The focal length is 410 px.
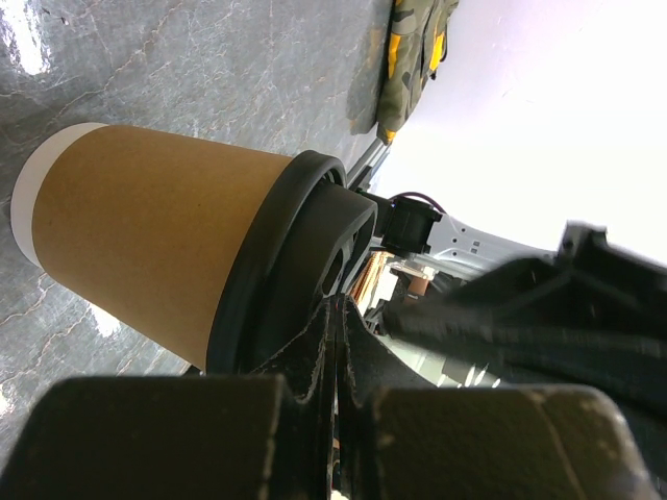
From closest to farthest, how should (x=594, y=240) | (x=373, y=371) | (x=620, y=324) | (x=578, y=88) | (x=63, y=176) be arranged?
(x=373, y=371)
(x=63, y=176)
(x=620, y=324)
(x=594, y=240)
(x=578, y=88)

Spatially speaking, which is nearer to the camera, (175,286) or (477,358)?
(175,286)

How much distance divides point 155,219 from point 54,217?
0.040 metres

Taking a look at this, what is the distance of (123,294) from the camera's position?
0.388 ft

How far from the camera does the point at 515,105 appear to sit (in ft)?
2.550

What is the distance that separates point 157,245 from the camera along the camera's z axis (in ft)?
0.363

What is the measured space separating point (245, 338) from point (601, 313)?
0.141 meters

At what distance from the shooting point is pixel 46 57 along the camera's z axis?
126 mm

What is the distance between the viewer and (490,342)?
15.3 cm

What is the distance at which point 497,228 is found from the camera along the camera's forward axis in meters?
0.920

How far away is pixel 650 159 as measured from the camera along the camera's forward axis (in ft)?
2.407

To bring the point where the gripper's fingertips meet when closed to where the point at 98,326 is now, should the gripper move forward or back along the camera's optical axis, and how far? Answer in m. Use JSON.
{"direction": "forward", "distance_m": 0.043}

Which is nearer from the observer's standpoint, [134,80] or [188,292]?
[188,292]

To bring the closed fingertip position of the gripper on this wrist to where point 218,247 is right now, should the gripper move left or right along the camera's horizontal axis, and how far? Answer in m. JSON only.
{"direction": "left", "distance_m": 0.030}

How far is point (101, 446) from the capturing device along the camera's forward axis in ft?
0.100

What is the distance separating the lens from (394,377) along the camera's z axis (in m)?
0.077

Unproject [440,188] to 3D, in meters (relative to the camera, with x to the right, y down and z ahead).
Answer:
(0.228, -0.143, 0.922)

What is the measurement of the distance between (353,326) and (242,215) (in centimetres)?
4.2

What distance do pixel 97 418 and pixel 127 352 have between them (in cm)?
21.7

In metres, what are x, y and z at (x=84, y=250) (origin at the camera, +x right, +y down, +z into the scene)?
(-0.076, 0.000, 0.121)

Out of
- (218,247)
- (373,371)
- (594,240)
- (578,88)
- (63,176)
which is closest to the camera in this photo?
(373,371)

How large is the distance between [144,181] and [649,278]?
19.1cm

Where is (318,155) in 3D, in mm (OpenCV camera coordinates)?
(-6, -29, 123)

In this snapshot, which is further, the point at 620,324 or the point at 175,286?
the point at 620,324

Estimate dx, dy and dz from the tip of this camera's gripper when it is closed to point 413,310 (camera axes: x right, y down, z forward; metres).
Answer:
(0.032, 0.006, 0.020)

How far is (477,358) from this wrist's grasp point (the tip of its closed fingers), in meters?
0.060

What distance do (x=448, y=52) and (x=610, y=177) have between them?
0.391m
